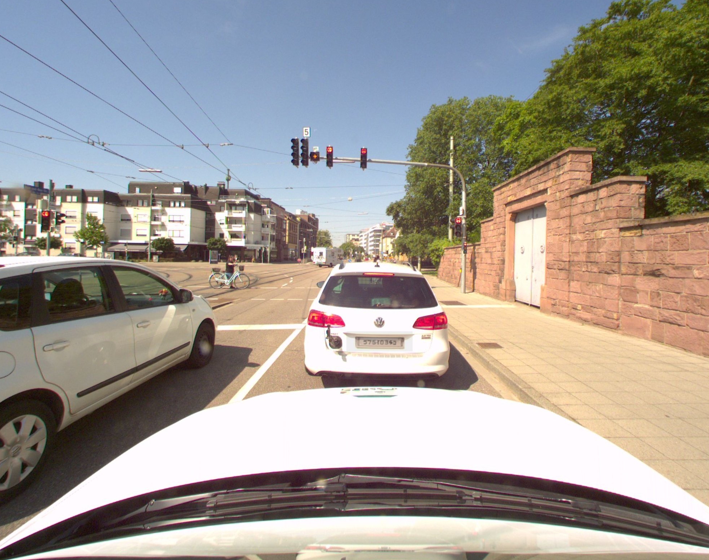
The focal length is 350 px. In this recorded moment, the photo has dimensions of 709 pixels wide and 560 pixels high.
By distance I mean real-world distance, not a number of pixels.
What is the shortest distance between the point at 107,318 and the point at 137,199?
243ft

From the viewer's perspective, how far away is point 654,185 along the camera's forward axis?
12134 millimetres

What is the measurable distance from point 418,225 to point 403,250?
22823mm

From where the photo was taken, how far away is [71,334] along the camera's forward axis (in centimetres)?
280

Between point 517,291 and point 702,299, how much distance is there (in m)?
6.45

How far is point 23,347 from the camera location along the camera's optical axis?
2.43 metres

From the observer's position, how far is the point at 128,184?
6843 centimetres

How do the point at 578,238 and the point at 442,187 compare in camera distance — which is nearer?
the point at 578,238

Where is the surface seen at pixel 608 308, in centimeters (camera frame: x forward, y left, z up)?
(651, -481, -52)

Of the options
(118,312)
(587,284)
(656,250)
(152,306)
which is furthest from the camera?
(587,284)

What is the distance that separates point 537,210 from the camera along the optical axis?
31.9 ft

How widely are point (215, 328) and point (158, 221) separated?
228 feet

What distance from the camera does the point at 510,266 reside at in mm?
11365

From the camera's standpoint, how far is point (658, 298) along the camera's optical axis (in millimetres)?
5432

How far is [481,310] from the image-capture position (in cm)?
939

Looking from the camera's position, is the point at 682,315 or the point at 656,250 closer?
the point at 682,315

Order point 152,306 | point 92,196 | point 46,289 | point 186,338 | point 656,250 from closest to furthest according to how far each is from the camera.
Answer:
point 46,289 → point 152,306 → point 186,338 → point 656,250 → point 92,196

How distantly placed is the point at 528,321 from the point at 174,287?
6.89 m

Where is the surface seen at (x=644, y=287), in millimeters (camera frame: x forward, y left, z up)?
(5738, -4871, -118)

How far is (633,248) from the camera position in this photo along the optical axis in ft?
19.4

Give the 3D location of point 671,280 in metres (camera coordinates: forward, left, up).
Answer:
(5.20, -4.85, 0.01)

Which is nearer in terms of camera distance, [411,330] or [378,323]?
[378,323]

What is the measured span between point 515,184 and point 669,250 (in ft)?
19.3
